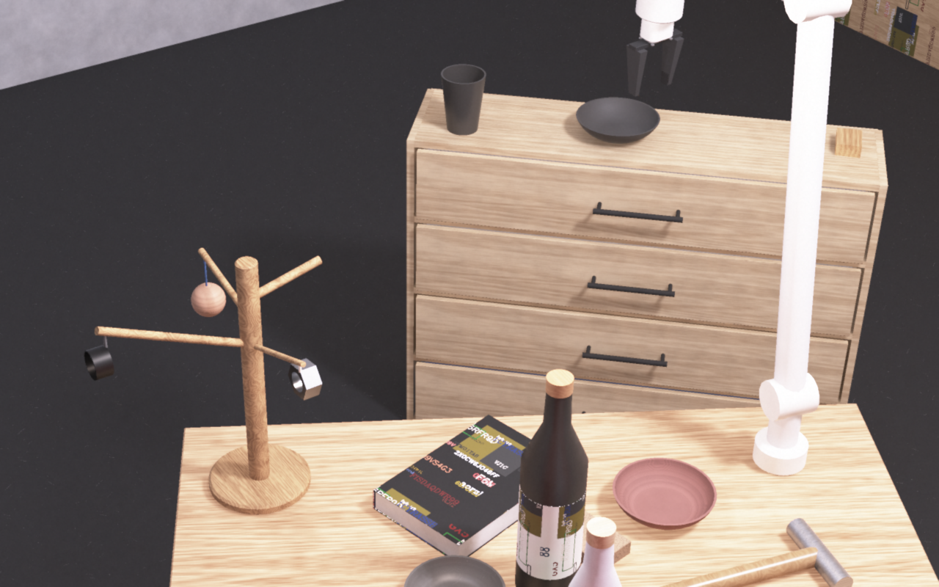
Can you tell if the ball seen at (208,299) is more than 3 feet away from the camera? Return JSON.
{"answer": true}
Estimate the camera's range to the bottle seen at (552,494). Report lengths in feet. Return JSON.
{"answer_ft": 6.0}
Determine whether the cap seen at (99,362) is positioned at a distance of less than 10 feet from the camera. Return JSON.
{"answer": true}
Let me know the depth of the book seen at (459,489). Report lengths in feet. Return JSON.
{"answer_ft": 6.7}
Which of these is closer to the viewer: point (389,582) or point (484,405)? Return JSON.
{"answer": "point (389,582)"}
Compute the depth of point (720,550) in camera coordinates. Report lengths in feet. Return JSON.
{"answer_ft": 6.6}
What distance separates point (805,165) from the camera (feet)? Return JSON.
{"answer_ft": 6.3}
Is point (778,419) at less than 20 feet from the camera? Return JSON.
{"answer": true}
